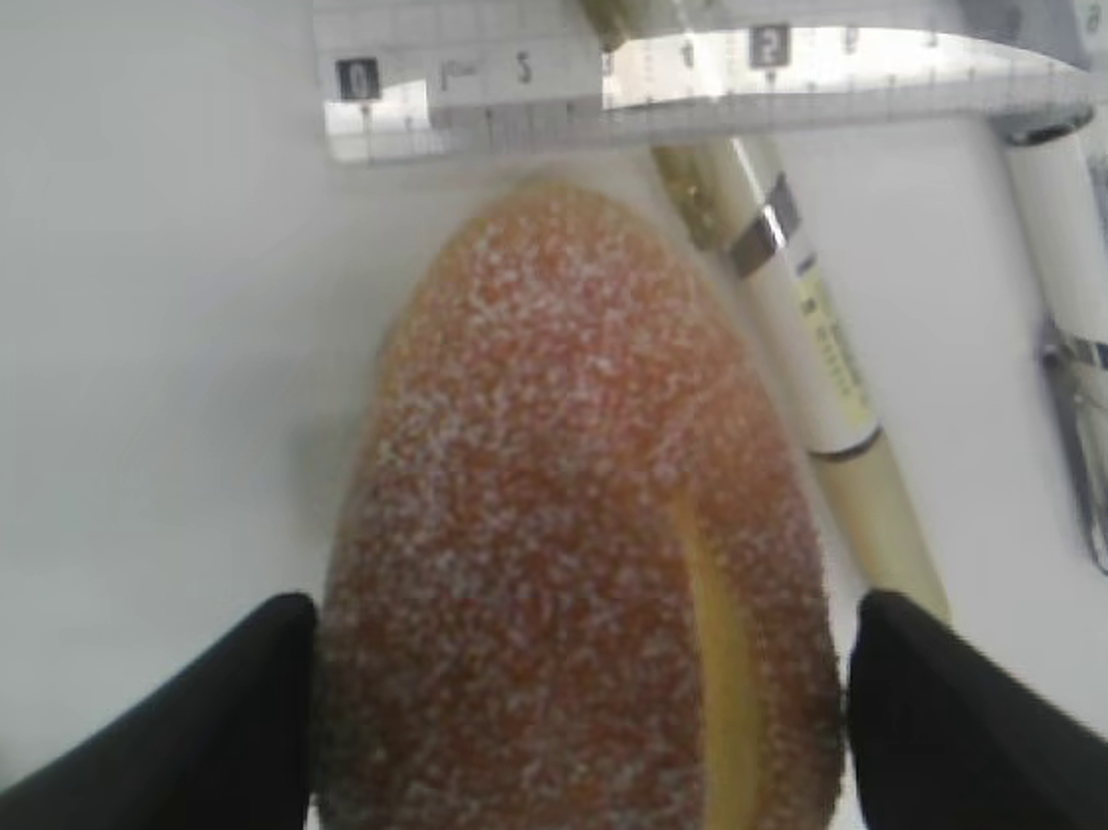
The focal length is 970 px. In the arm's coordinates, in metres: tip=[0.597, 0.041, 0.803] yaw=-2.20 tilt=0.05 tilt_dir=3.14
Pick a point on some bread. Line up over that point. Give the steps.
Bread: at (577, 561)
Spot straight below the gripper: (587, 664)
Error right in the image ≈ -0.002 m
Error up in the image ≈ 0.027 m
Image right, in the arm's axes = (cos(yaw), sin(yaw)) = (cos(-2.20), sin(-2.20)) = (-0.589, -0.808)
Image up, in the arm's axes = (-sin(yaw), cos(yaw)) = (0.808, -0.589)
Move = error right × image right + error up × image up = -0.002 × (-0.589, -0.808) + 0.027 × (0.808, -0.589) = (0.023, -0.014) m
New position = tip + move = (0.597, 0.041) + (0.023, -0.014) = (0.620, 0.027) m
Length of the move = √(0.023² + (-0.014)²) = 0.027 m
Lined up before the move (within 0.02 m)? 0.027 ≥ 0.02, so no
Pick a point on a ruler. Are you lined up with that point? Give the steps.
Ruler: at (726, 74)
Spot straight below the gripper: (587, 664)
Error right in the image ≈ 0.018 m
Error up in the image ≈ 0.067 m
Image right, in the arm's axes = (cos(yaw), sin(yaw)) = (cos(-2.20), sin(-2.20)) = (-0.589, -0.808)
Image up, in the arm's axes = (-sin(yaw), cos(yaw)) = (0.808, -0.589)
Move = error right × image right + error up × image up = 0.018 × (-0.589, -0.808) + 0.067 × (0.808, -0.589) = (0.044, -0.054) m
New position = tip + move = (0.597, 0.041) + (0.044, -0.054) = (0.641, -0.013) m
Length of the move = √(0.044² + (-0.054)²) = 0.070 m
Lined up (within 0.02 m)? 0.070 ≥ 0.02, so no
